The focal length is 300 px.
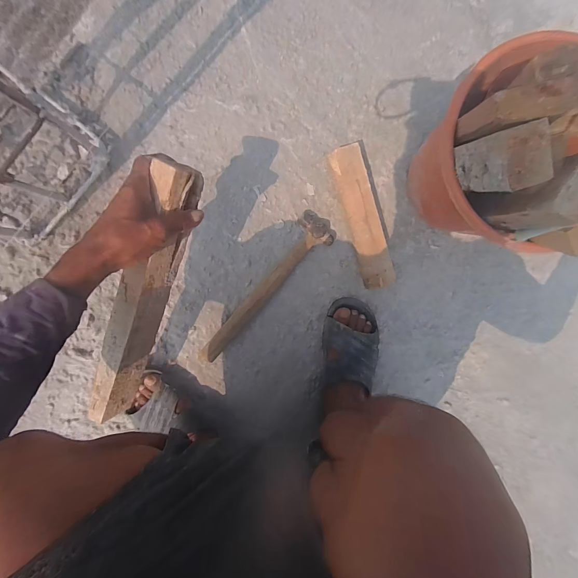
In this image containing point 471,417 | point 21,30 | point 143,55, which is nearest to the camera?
point 143,55

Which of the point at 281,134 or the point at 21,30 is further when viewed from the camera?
the point at 21,30

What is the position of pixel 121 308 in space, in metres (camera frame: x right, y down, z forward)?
(-0.224, 0.026, 0.406)

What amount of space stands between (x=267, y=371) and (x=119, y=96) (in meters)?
0.595

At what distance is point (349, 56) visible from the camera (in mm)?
591

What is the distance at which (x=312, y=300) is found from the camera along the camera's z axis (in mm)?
628

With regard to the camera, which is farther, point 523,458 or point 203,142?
point 523,458

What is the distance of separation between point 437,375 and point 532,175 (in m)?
0.491

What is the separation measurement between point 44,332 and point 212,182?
1.298ft

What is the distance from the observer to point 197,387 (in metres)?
0.618

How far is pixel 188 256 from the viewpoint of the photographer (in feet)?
1.923

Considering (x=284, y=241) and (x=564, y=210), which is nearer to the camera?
(x=564, y=210)

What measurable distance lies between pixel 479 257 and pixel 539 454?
0.479m

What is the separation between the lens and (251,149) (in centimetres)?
58.0

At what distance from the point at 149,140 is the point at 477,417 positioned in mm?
887

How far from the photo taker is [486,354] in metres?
0.661

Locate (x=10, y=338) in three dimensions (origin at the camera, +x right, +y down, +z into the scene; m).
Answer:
(-0.236, 0.042, 0.258)

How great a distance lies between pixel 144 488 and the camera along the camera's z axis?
0.802 feet

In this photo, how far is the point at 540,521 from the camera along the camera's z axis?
70.2 cm

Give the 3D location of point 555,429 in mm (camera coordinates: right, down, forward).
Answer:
(606, 318, 689)

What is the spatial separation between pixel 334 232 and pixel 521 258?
41.3cm

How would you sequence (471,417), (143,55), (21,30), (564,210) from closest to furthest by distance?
(564,210)
(143,55)
(471,417)
(21,30)

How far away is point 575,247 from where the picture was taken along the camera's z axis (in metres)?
0.342
